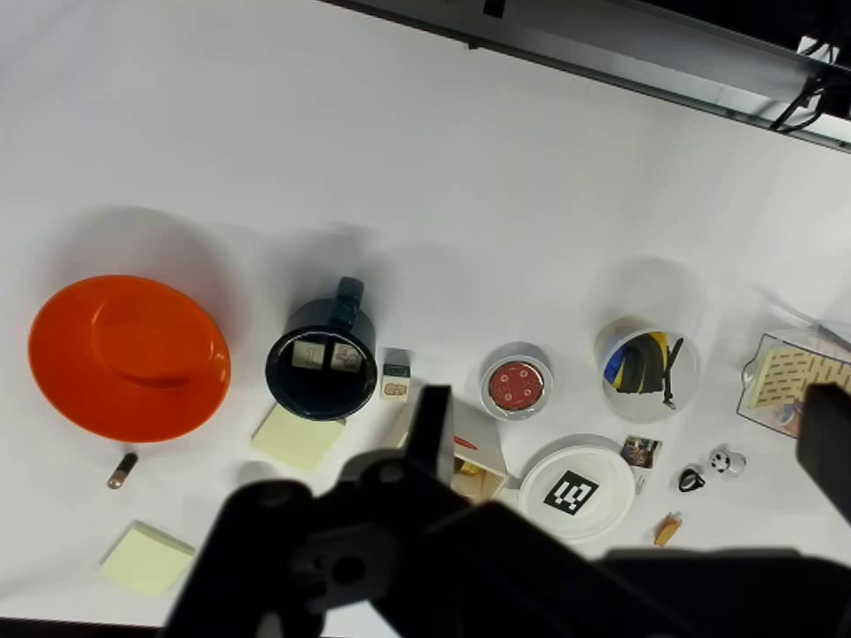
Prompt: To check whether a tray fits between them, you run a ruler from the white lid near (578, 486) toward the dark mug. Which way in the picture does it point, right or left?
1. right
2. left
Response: 2. left

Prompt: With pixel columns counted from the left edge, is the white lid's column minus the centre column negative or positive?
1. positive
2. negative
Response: 1. positive

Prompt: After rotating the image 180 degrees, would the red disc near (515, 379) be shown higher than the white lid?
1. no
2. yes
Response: 1. no

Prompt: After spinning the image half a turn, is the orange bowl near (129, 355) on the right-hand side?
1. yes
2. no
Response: 1. yes

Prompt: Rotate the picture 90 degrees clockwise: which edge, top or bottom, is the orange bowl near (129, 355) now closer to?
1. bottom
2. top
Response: 2. top

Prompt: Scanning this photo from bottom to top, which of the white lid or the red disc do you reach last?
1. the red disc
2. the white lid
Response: 1. the red disc

